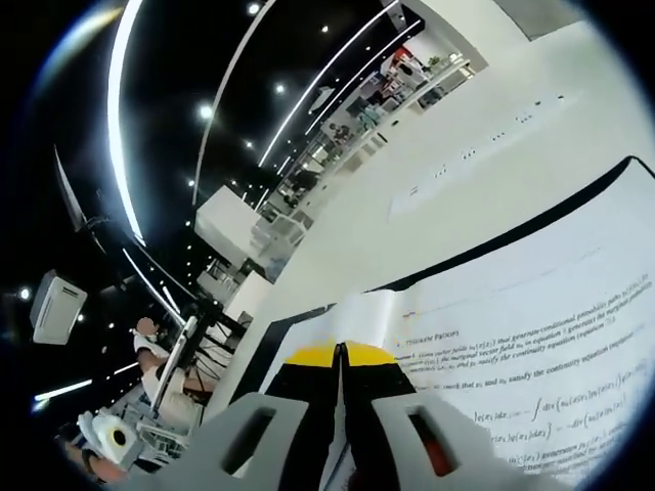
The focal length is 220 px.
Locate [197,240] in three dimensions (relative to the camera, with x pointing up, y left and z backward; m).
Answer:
(0.213, 3.230, -4.308)

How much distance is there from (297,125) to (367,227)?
5643 millimetres

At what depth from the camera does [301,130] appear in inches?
193.60

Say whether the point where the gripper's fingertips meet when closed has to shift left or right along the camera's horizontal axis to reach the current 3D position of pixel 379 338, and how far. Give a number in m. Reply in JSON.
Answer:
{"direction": "right", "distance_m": 0.022}

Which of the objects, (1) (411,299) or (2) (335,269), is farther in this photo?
(2) (335,269)

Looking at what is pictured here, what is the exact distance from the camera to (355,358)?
0.288 feet

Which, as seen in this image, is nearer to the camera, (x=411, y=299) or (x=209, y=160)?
(x=411, y=299)

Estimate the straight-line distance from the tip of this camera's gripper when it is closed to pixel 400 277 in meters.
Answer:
0.07

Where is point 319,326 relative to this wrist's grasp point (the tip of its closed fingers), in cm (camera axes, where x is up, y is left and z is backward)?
(-1.2, 1.9, -7.3)

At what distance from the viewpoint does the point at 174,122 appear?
197.5 centimetres

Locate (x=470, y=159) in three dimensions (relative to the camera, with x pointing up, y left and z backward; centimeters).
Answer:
(9.4, -13.9, -17.8)

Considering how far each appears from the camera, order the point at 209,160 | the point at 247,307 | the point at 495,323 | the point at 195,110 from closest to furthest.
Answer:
the point at 495,323
the point at 247,307
the point at 195,110
the point at 209,160

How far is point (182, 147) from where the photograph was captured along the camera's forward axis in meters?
2.50

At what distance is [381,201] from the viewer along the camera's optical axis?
0.32 metres

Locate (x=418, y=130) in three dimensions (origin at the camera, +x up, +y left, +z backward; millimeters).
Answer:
(306, -211, -463)

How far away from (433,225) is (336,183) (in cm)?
241.7

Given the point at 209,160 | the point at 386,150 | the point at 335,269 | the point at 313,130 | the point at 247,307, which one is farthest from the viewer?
the point at 313,130

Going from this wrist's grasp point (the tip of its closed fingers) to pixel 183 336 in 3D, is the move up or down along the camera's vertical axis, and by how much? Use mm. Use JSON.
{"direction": "down", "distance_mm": 127}

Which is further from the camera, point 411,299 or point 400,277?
point 400,277

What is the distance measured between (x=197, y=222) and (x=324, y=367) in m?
5.00

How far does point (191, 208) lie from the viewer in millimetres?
3784

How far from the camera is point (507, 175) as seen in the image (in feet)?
0.39

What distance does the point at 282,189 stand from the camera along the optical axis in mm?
4878

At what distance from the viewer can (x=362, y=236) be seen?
0.28 meters

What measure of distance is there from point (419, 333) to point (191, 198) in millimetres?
4713

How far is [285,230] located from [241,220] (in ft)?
5.11

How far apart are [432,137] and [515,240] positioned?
0.33 m
